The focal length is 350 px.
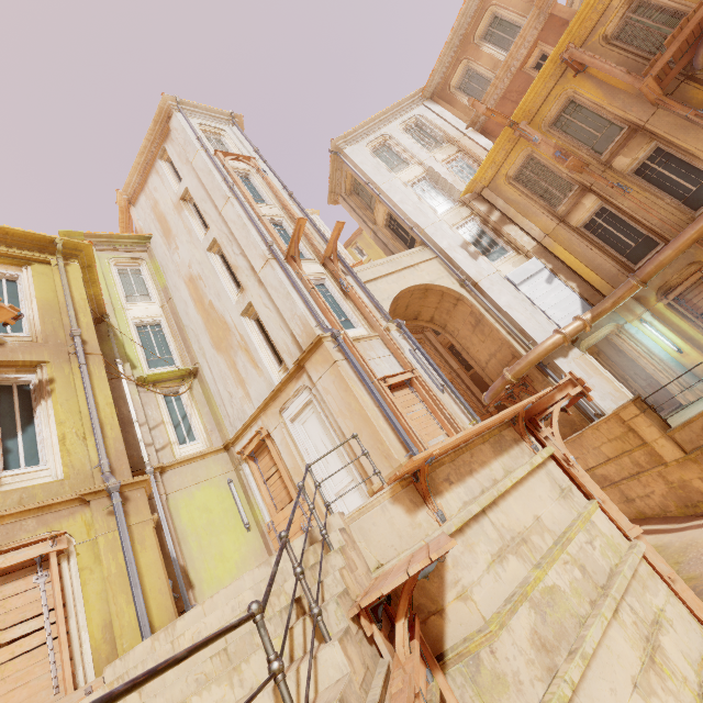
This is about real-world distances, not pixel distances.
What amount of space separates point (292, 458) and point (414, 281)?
905 centimetres

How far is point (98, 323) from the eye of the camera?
13680 millimetres

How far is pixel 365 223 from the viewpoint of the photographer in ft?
68.7

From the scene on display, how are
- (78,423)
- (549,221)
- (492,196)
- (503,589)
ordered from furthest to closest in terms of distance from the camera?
(492,196) > (549,221) > (78,423) > (503,589)

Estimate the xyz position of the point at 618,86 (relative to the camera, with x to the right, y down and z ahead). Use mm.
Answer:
(9452, -9375, 12422)

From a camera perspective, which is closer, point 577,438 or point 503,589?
point 503,589

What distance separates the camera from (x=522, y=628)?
486cm

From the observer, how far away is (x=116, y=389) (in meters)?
12.3

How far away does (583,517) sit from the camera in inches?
264

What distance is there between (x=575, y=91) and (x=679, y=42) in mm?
3818

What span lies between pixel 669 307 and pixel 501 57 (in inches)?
567

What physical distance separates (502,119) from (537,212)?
4.02 metres

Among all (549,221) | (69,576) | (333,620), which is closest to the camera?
(333,620)

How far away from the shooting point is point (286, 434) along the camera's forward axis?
10898 millimetres

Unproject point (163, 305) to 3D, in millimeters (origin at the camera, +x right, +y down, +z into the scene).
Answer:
(-8554, -2070, 15961)

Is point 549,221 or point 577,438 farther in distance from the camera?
point 549,221

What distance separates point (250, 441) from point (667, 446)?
1240 cm

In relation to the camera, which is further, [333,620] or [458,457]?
[458,457]

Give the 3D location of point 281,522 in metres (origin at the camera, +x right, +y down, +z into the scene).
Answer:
(-2.10, 5.15, 10.59)

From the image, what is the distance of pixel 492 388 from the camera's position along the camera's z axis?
46.7 feet

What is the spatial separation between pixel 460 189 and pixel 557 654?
17.7 meters

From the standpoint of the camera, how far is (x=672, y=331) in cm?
1227

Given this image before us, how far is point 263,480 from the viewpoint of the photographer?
11578 mm
